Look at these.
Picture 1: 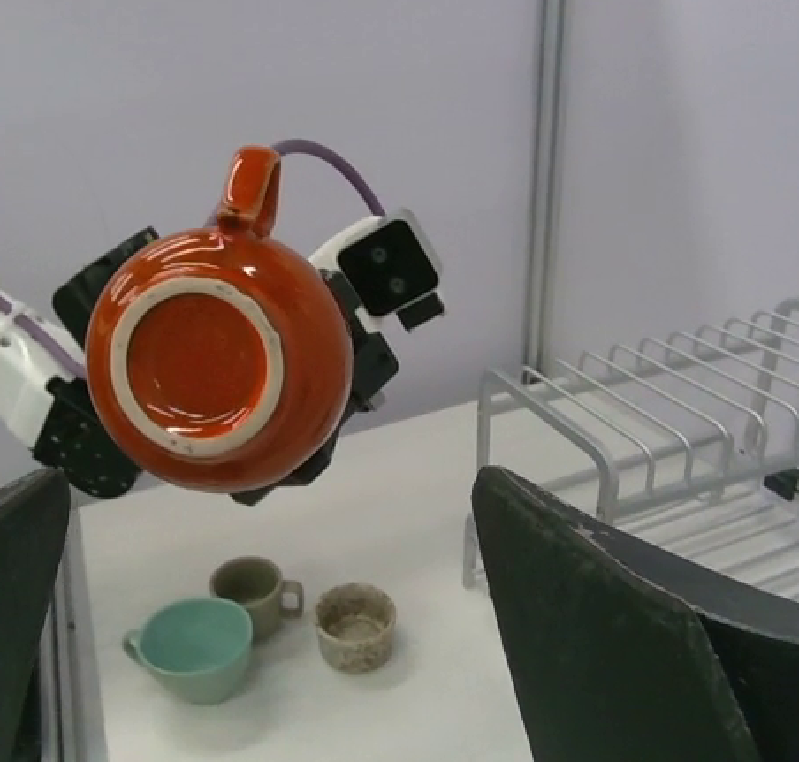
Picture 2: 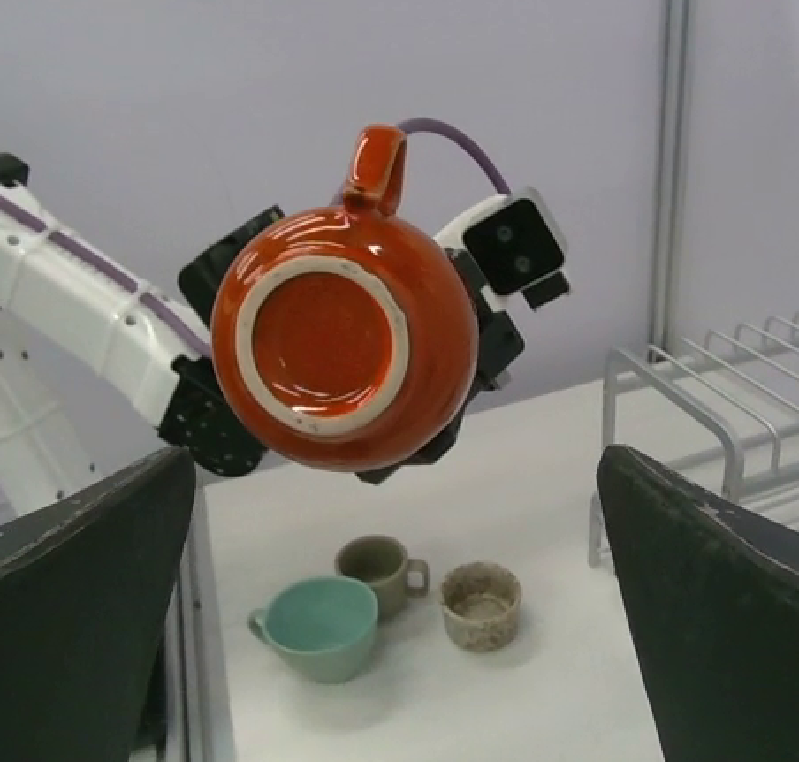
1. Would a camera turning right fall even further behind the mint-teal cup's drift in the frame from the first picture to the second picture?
no
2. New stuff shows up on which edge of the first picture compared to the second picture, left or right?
right
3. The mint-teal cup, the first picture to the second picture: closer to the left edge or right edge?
right edge
